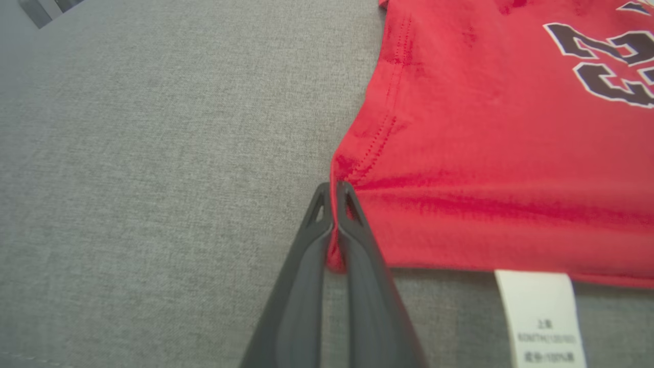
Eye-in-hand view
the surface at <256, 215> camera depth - 0.11 metres.
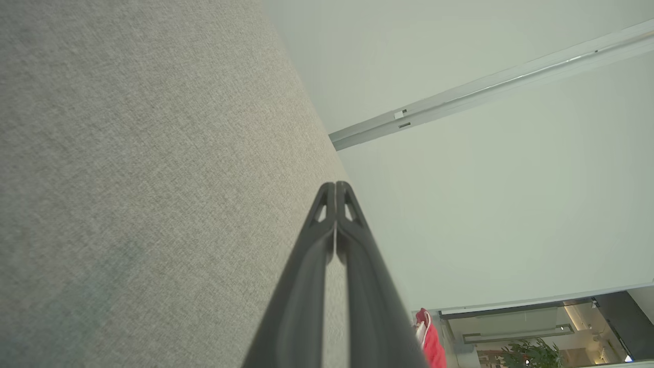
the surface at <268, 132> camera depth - 0.26 metres.
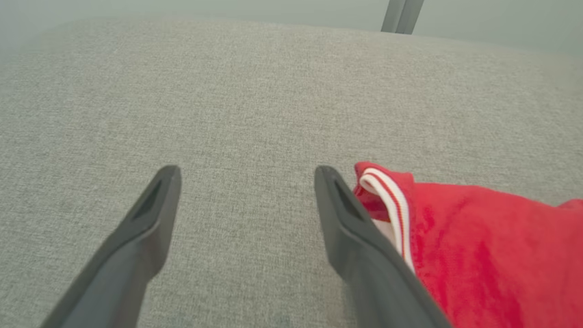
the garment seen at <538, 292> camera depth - 0.15 metres.
